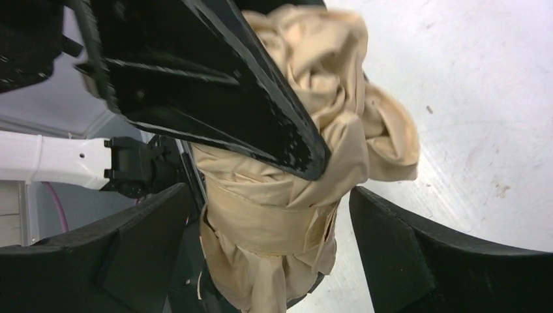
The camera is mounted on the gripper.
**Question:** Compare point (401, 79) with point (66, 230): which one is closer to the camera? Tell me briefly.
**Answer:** Point (401, 79) is nearer.

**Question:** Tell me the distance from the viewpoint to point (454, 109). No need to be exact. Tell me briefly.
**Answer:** Close to 14 in.

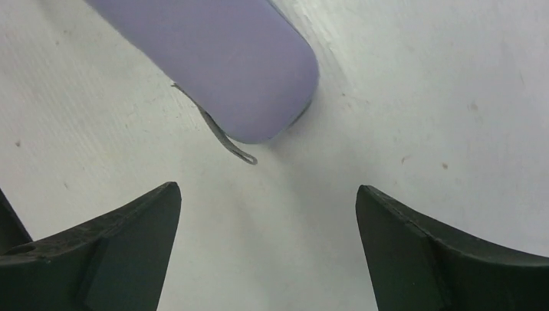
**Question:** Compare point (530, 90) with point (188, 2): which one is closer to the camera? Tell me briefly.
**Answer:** Point (188, 2) is nearer.

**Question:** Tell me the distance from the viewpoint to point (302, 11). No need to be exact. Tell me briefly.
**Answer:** Close to 9 in.

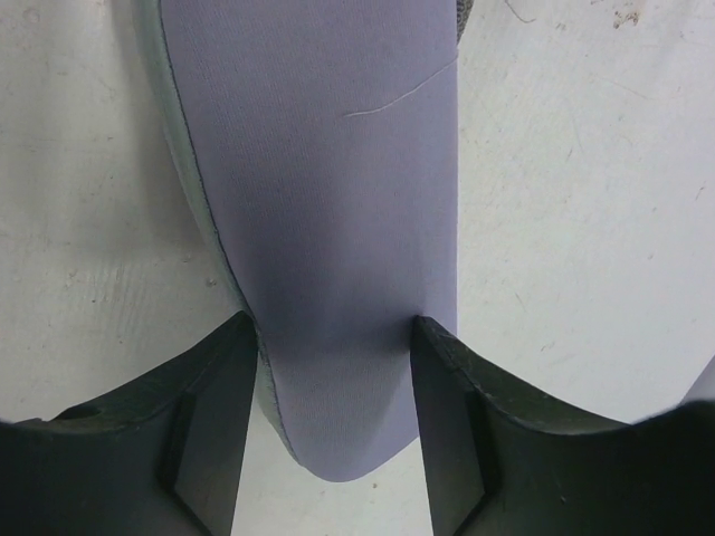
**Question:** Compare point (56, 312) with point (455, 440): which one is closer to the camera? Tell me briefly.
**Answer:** Point (455, 440) is nearer.

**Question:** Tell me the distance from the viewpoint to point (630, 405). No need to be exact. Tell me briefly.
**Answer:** Close to 17 in.

